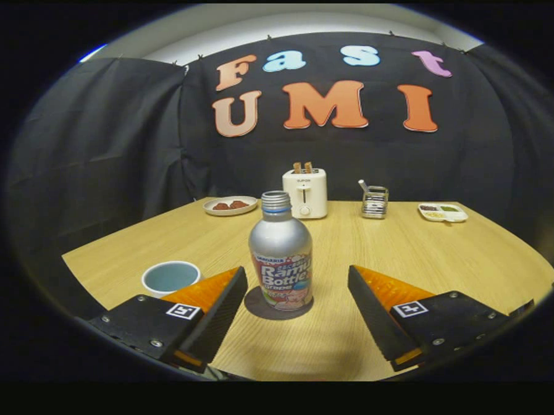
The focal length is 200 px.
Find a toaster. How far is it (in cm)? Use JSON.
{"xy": [305, 192], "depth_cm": 65.9}
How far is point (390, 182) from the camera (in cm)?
77.2
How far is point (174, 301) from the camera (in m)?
0.084
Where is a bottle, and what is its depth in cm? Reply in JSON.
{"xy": [280, 251], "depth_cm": 19.8}
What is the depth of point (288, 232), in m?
0.204
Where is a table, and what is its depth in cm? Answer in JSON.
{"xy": [422, 261], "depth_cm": 32.3}
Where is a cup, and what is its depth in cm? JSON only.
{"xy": [170, 278], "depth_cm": 20.9}
